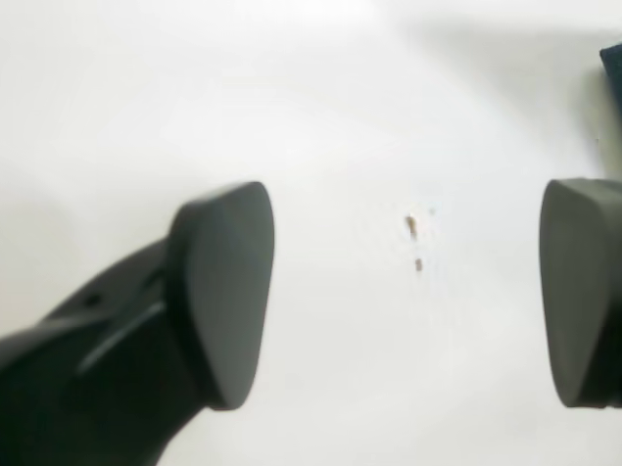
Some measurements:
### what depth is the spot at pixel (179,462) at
21.0 cm.

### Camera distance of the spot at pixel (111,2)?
About 25.6 cm from the camera.

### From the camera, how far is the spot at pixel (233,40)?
Around 24.9 cm.

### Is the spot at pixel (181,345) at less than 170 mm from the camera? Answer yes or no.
yes

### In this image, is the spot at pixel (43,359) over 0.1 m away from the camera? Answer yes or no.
no

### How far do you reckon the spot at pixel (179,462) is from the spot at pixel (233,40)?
Best guess: 17.6 cm.

